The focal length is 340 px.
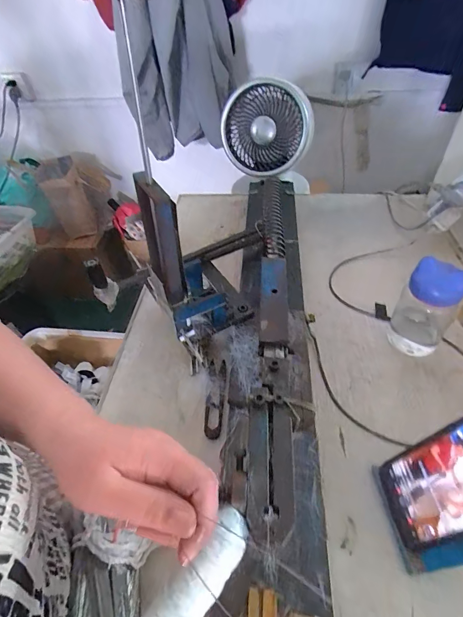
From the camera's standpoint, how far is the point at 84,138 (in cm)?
137.9

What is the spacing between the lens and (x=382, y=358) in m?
0.502

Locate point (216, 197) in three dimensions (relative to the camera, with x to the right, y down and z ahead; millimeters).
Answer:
(-36, -278, 840)

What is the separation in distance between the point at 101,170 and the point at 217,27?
29.30 inches

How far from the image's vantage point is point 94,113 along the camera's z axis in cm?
130.9

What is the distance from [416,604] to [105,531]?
0.971ft

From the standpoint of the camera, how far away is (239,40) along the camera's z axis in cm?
99.1

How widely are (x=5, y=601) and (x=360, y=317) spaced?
1.705ft

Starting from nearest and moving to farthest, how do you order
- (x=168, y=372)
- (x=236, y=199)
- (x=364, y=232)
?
(x=168, y=372), (x=364, y=232), (x=236, y=199)

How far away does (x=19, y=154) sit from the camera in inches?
54.05

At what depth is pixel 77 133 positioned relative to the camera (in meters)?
1.374

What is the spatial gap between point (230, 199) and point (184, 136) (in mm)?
416

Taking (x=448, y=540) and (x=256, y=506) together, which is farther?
(x=448, y=540)

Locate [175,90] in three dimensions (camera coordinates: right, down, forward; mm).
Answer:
(-166, -643, 988)

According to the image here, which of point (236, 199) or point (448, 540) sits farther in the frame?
point (236, 199)

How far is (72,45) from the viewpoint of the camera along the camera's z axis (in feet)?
3.409

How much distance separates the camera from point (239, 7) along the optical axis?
0.965m

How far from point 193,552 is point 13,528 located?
104 mm

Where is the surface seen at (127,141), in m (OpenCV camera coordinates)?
(-0.414, -0.668, 1.340)

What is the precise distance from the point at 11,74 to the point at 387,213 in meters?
1.374

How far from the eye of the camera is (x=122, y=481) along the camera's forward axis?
0.674ft

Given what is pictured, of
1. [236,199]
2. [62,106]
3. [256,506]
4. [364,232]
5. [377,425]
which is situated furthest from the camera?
[62,106]

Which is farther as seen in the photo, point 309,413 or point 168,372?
point 168,372
